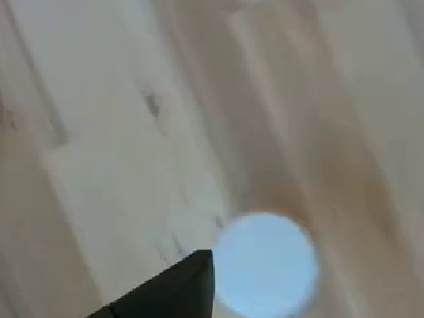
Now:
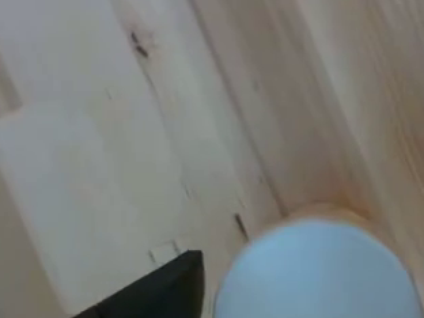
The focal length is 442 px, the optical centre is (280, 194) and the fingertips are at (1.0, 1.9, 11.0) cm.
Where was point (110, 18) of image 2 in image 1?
[134, 89]
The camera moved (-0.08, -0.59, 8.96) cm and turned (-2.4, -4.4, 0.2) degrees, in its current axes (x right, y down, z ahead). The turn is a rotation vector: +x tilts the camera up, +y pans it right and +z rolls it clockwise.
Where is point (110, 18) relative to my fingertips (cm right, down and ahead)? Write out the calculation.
Match in image 1: (134, 89)
Lens distortion: small
With the camera's turn undone = (134, 89) rotated by (2.4, 4.4, -0.2) degrees = (169, 72)
Shift in x = 169 − 110 = 59 px
Pixels from centre = 169 − 280 = -111 px
Depth = (focal length × move right − pixels from centre × move ahead) / shift = (442 × (-0.08) − (-111) × 8.96) / 59 = (-35.36 − (-994.56)) / 59 = 959.2 / 59 = 16.3 cm
Right of the camera = (x − centre x) × depth / focal length = (110 − 280) × 16.3 / 442 = -6.3 cm
Down from the camera = (y − centre y) × depth / focal length = (18 − 194) × 16.3 / 442 = -6.5 cm
From the fingertips = (right, down, depth) − fingertips = (-6.3, -6.5, 16.3) − (1.0, 1.9, 11.0) = (-7.3, -8.4, 5.3) cm
Between the fingers? no
